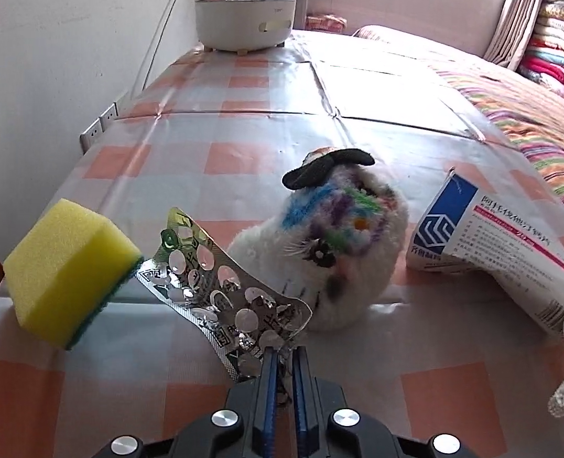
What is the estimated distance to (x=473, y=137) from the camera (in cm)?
37.4

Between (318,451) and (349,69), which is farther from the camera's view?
(349,69)

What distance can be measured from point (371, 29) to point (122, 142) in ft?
4.443

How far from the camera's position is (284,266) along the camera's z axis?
14.1 centimetres

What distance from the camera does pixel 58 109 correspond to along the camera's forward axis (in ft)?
1.481

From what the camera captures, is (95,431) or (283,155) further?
(283,155)

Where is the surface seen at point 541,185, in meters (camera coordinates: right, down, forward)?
(0.328, -0.069, 0.310)

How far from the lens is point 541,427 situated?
4.36 inches

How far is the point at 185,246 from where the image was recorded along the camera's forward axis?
14.6cm

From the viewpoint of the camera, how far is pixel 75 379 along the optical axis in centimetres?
12.3

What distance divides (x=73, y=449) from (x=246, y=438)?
0.103 meters

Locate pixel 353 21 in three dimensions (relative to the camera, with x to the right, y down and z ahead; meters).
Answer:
(0.563, -1.715, 2.182)

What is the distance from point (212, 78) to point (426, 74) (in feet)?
1.524

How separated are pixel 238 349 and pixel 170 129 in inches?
10.29

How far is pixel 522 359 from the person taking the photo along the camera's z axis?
144 millimetres

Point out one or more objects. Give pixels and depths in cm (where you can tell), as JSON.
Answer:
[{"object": "checked table", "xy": [190, 165], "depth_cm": 26.1}, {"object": "sponge", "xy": [67, 270]}, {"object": "foil blister", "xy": [227, 296], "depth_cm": 13.0}]

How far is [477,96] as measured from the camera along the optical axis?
22.98 inches

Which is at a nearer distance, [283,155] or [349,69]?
[283,155]
